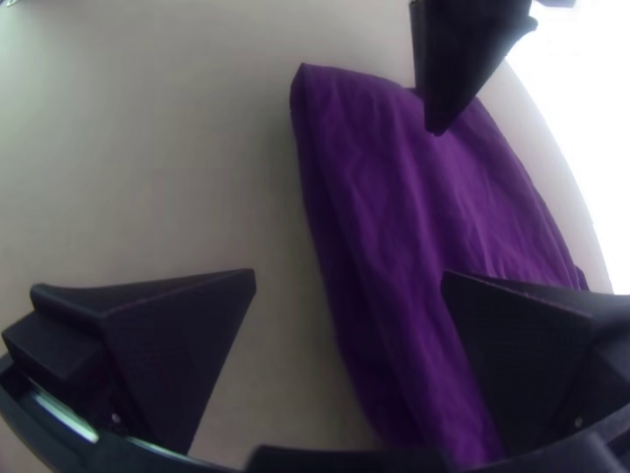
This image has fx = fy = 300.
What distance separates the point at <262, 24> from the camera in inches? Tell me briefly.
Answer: Roughly 7.8 inches.
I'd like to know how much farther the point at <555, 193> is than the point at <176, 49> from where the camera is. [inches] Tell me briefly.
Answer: 3.0 inches behind.
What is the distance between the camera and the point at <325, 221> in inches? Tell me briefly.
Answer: Somewhere near 5.8 inches.
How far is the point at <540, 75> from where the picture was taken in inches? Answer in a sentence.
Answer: The depth is 13.8 inches.
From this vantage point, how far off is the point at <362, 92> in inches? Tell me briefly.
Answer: 4.9 inches from the camera.
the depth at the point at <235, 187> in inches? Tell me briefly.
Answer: Depth: 6.1 inches.
